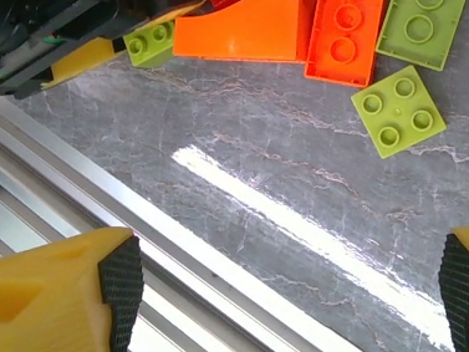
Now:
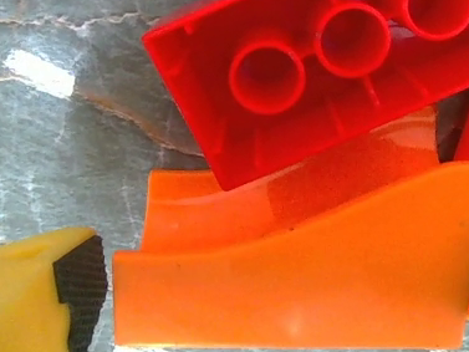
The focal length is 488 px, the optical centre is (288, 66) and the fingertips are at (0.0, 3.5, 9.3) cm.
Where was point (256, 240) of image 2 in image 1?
[218, 11]
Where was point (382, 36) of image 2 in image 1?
out of view
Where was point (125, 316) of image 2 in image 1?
[179, 41]
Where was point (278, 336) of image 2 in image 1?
[226, 51]
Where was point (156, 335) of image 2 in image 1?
[188, 49]
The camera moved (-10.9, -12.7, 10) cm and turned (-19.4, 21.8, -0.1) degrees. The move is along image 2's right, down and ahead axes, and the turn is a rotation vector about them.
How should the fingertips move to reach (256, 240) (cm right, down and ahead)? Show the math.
Same point in image 1: (218, 11)
Lens distortion: small
With the camera's turn undone = (218, 11) rotated by (19.4, -21.8, 0.1) degrees = (-17, -197)
Shift in y = -197 - 240 = -437 px
Pixels from centre = -197 - 66 = -263 px
Depth = (focal length * move down - pixels from centre * move ahead) / shift = (488 * (-12.7) - (-263) * 10) / (-437) = (-6197.6 - (-2630)) / (-437) = -3567.6 / (-437) = 8.2 cm
Right of the camera = (x - centre x) * depth / focal length = (256 - 288) * 8.2 / 488 = -0.5 cm
Down from the camera = (y - centre y) * depth / focal length = (240 - 66) * 8.2 / 488 = 2.9 cm
Offset = (right, down, depth) - fingertips = (-0.5, 2.9, 8.2) - (0.0, 3.5, 9.3) = (-0.5, -0.6, -1.1) cm
Between the fingers? maybe
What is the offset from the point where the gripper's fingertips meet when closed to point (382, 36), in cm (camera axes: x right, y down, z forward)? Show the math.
Same point in image 1: out of view, so can't triangulate
Depth by eye: about 8.3 cm
Right of the camera = (x - centre x) * depth / focal length = (382 - 288) * 8.3 / 488 = 1.6 cm
Down from the camera = (y - centre y) * depth / focal length = (36 - 66) * 8.3 / 488 = -0.5 cm
Offset = (right, down, depth) - fingertips = (1.6, -0.5, 8.3) - (0.0, 3.5, 9.3) = (1.6, -4.0, -1.0) cm
Between the fingers? no
